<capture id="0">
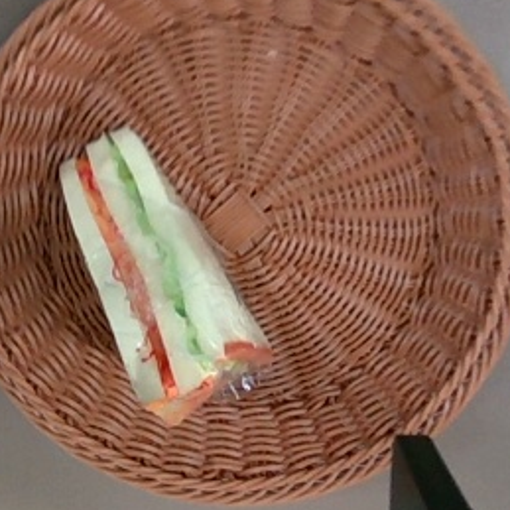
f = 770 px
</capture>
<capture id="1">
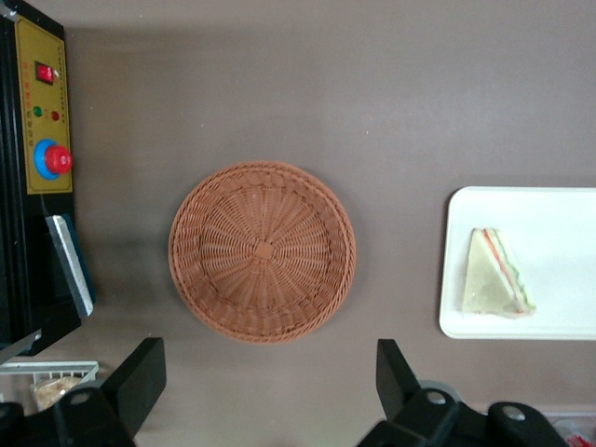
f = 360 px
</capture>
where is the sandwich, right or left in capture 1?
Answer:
right
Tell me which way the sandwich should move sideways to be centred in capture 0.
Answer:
right
